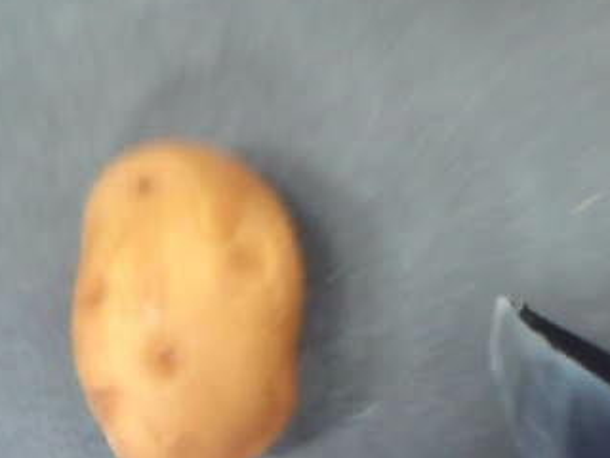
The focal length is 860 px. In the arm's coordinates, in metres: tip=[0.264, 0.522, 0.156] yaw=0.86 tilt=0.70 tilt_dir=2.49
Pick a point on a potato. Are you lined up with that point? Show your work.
Potato: pixel (187, 308)
Going straight down, the gripper lands at: (227, 366)
Offset right in the image ≈ -0.010 m
Offset up in the image ≈ 0.014 m
Image right, in the arm's axes = (cos(yaw), sin(yaw)) = (cos(0.86), sin(0.86)) = (0.652, 0.758)
Image up, in the arm's axes = (-sin(yaw), cos(yaw)) = (-0.758, 0.652)
Move = offset right * image right + offset up * image up = -0.010 * (0.652, 0.758) + 0.014 * (-0.758, 0.652) = (-0.017, 0.002) m
New position = tip + move = (0.264, 0.522) + (-0.017, 0.002) = (0.247, 0.524) m
Distance to move = sqrt((-0.017)^2 + 0.002^2) = 0.017 m
Lined up (within 0.02 m)? 0.017 < 0.02, so yes
